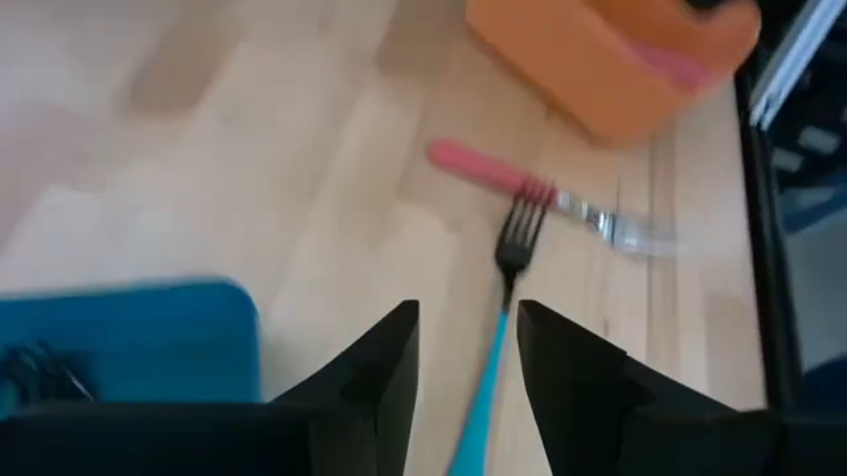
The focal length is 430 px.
Q1. Camera distance of the blue-handled metal fork at <524, 220>?
A1. roughly 29.9 cm

Q2. Please report the distance between the fingertips and the blue handle at <469, 458>.
A2. roughly 15.9 cm

Q3. can u tell if the blue-handled metal fork at <524, 220> is left or right of gripper
A3. right

